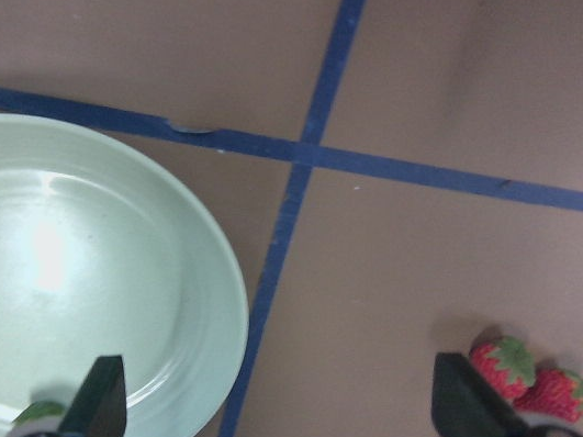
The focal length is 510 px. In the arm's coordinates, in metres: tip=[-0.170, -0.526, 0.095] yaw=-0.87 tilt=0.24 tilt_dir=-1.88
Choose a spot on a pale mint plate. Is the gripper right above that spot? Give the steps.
Pale mint plate: at (42, 248)
Where the gripper would land: (242, 243)
Offset right in the image ≈ -0.091 m
Offset up in the image ≈ 0.005 m
Image right, in the arm's axes = (cos(yaw), sin(yaw)) = (cos(-0.87), sin(-0.87)) = (0.645, -0.764)
Image up, in the arm's axes = (-sin(yaw), cos(yaw)) = (0.764, 0.645)
Move = offset right * image right + offset up * image up = -0.091 * (0.645, -0.764) + 0.005 * (0.764, 0.645) = (-0.055, 0.073) m
Target = tip + move = (-0.170, -0.526) + (-0.055, 0.073) = (-0.225, -0.453) m
Length of the move = sqrt((-0.055)^2 + 0.073^2) = 0.091 m
Lined up (within 0.02 m)? 0.091 >= 0.02, so no
